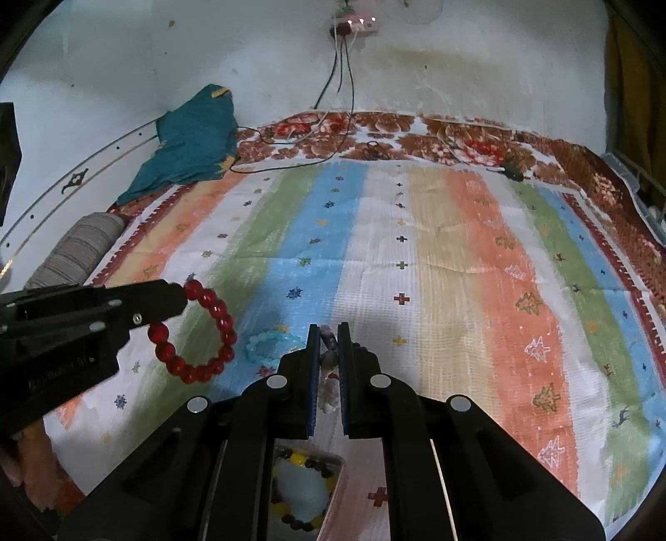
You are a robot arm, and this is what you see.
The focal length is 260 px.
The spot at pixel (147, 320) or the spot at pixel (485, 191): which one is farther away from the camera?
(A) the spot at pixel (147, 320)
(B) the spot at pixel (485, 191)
B
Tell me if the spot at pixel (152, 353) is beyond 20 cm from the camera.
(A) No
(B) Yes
B
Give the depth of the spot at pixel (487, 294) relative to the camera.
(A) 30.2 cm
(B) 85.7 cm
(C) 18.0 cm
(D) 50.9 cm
A
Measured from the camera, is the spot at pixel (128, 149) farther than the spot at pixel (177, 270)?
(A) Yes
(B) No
A
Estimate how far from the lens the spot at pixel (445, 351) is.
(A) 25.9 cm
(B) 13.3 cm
A
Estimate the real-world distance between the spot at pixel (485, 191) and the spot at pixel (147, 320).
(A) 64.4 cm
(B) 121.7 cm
A
